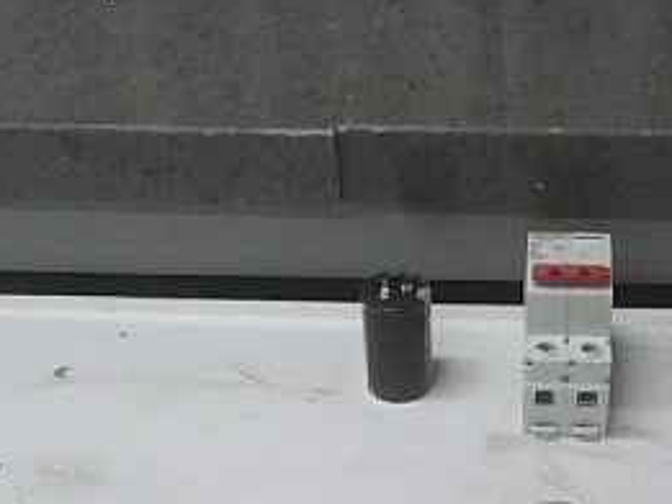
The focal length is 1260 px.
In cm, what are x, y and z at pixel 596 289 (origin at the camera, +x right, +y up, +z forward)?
(10.3, -1.5, 49.6)

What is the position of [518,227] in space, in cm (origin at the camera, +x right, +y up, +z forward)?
(8.5, 1.2, 58.8)

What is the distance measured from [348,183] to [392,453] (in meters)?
0.128

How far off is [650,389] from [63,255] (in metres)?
0.291

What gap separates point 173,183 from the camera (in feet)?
1.931

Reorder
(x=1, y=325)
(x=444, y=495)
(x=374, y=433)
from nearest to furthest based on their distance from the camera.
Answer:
(x=444, y=495)
(x=374, y=433)
(x=1, y=325)

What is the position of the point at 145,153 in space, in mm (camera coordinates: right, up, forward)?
(-85, 44, 580)

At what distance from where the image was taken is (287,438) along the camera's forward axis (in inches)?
21.18

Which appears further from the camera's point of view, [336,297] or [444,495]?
[336,297]

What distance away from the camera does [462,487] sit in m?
0.504

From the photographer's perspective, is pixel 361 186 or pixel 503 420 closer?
pixel 503 420

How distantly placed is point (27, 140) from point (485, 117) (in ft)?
0.673

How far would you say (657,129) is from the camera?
1.776 ft

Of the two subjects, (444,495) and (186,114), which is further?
(186,114)

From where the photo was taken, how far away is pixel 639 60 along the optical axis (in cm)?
59.7

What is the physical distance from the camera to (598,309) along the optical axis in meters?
0.501

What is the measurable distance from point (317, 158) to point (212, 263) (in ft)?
0.299

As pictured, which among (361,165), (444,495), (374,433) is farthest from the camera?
(361,165)

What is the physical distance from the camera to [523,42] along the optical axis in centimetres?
62.2

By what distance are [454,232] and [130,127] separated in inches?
6.07

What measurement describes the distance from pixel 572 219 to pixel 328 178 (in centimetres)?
11.2

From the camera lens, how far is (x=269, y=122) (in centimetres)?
57.1

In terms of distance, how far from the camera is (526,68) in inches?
23.62
